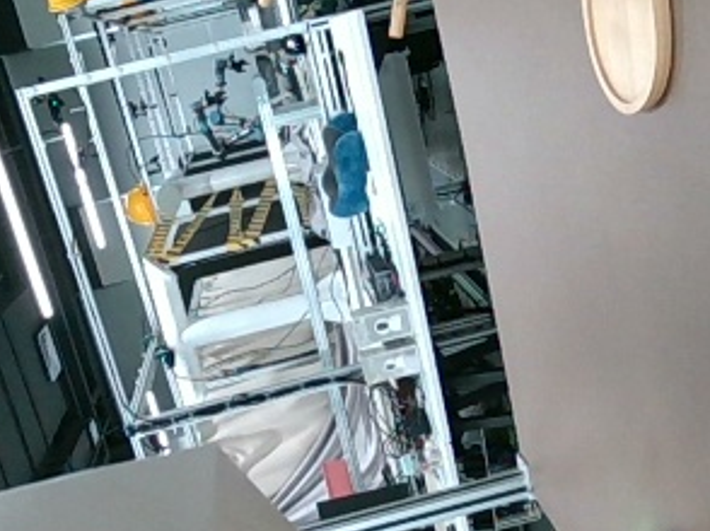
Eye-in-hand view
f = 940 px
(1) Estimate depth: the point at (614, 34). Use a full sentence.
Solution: The point at (614, 34) is at a depth of 75.3 cm.
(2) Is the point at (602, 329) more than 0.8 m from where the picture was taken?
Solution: yes
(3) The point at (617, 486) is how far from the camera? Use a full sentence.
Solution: The distance from the camera to the point at (617, 486) is 109.3 cm.
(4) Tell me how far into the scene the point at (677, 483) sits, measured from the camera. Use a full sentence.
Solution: Relative to the camera, the point at (677, 483) sits at a depth of 87.9 cm.
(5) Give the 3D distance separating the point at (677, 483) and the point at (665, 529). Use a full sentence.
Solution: A string stretched from the point at (677, 483) to the point at (665, 529) would measure 9.0 cm.
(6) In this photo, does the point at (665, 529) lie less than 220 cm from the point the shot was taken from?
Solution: yes
